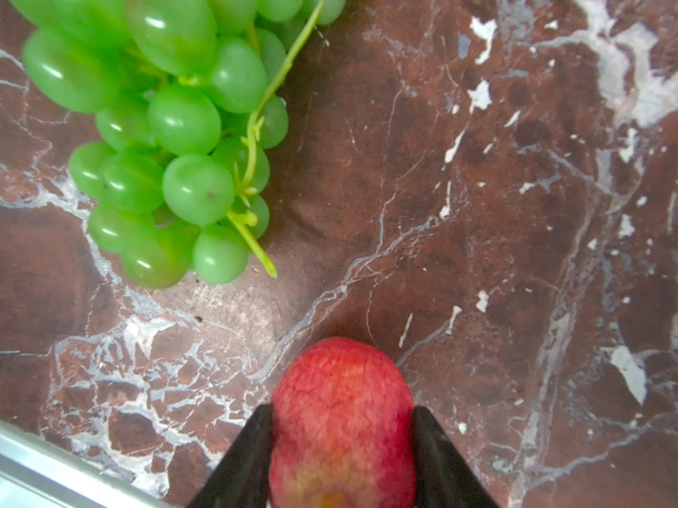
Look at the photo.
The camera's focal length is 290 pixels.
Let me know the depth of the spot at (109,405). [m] 0.133
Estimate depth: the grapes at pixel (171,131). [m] 0.077
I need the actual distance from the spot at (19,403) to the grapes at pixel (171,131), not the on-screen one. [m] 0.153
